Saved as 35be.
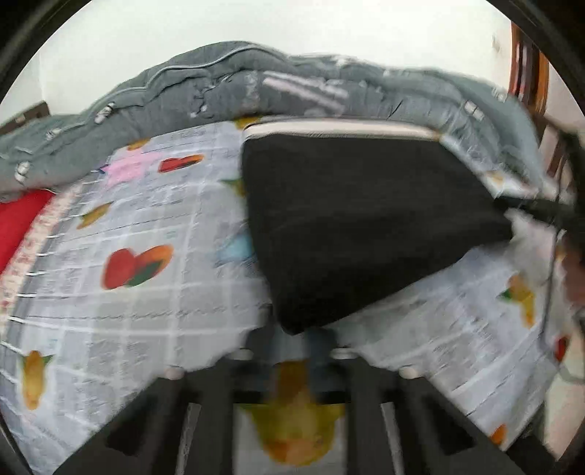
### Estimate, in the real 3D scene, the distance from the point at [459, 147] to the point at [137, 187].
~29.3 inches

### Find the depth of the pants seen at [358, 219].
~5.9 inches

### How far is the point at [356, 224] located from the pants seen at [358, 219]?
~0.2 inches

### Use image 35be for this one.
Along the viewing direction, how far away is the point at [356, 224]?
~5.7 inches

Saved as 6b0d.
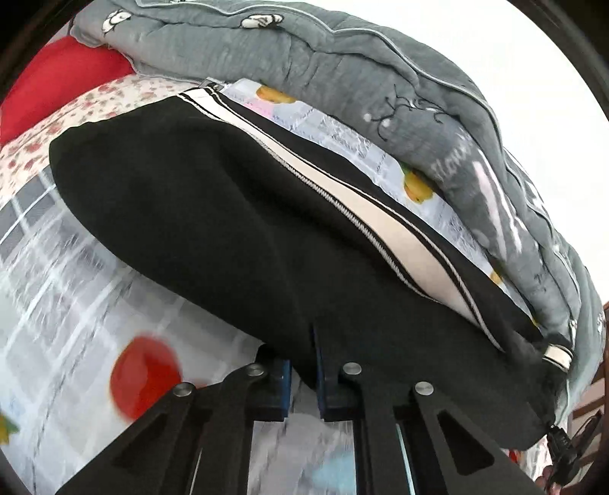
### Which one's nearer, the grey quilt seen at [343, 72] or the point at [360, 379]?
The point at [360, 379]

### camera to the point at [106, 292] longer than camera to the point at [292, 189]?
No

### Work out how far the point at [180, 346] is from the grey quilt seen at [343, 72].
~14.9 inches

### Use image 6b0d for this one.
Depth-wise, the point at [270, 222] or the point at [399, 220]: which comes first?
The point at [270, 222]

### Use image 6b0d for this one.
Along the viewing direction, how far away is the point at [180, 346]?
~4.3 inches

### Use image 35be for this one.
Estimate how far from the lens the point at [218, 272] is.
~6.5 inches

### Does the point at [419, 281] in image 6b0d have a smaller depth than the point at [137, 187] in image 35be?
Yes

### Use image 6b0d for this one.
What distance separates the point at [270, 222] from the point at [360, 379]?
~4.2 inches

